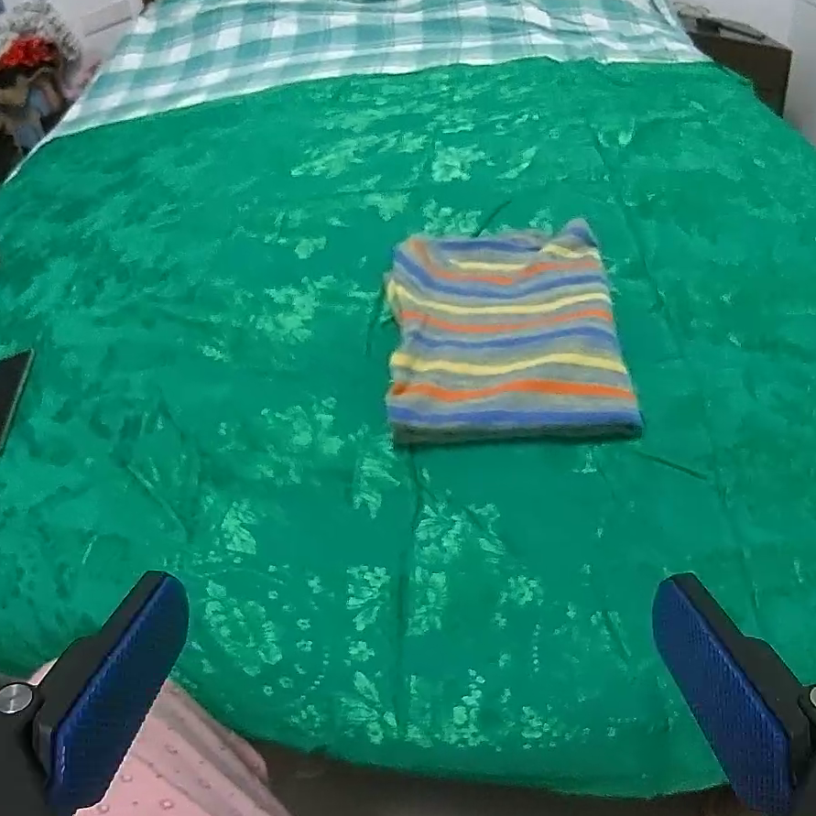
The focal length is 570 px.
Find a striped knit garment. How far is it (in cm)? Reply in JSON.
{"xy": [507, 335], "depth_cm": 44.1}
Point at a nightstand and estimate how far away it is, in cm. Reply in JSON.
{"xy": [736, 46], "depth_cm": 126.8}
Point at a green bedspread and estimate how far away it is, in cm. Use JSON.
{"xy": [441, 612], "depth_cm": 32.7}
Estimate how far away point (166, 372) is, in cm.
49.6
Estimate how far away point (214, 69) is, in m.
1.26
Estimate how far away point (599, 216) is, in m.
0.57
